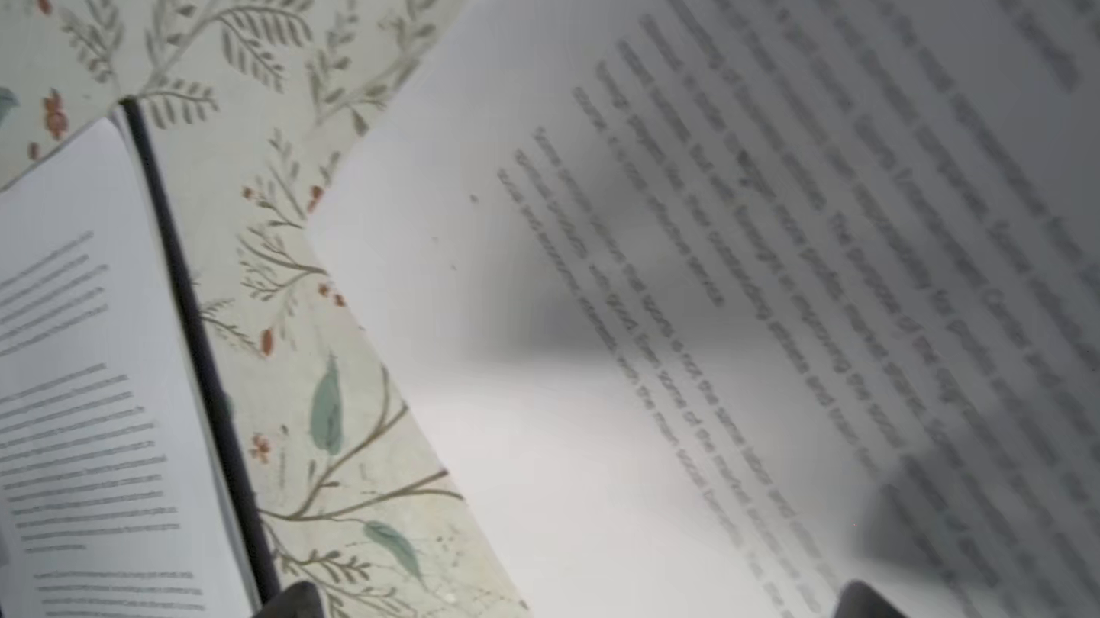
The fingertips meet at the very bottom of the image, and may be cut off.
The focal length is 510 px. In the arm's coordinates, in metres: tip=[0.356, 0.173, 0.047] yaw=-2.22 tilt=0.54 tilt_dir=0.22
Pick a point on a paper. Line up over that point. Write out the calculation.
Paper: at (828, 237)
Spot straight below the gripper: (634, 523)
Offset right in the image ≈ 0.039 m
Offset up in the image ≈ 0.064 m
Image right, in the arm's axes = (cos(yaw), sin(yaw)) = (cos(-2.22), sin(-2.22)) = (-0.605, -0.797)
Image up, in the arm's axes = (-sin(yaw), cos(yaw)) = (0.797, -0.605)
Move = offset right · image right + offset up · image up = 0.039 · (-0.605, -0.797) + 0.064 · (0.797, -0.605) = (0.027, -0.070) m
Goal = tip + move = (0.356, 0.173) + (0.027, -0.070) = (0.383, 0.103) m
Distance to move = √(0.027² + (-0.070)²) = 0.075 m
Lined up already (within 0.02 m)? 0.075 ≥ 0.02, so no
